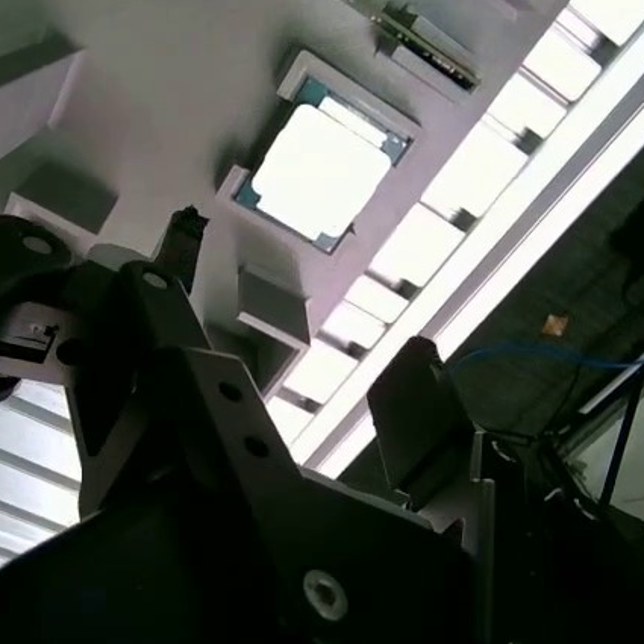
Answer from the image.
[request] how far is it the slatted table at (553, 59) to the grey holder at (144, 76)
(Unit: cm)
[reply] 15.6
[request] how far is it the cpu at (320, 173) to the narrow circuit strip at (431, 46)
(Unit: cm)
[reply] 5.7
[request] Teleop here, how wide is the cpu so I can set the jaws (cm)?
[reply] 4.3
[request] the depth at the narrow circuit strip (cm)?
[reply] 19.4
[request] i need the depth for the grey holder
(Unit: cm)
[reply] 22.5
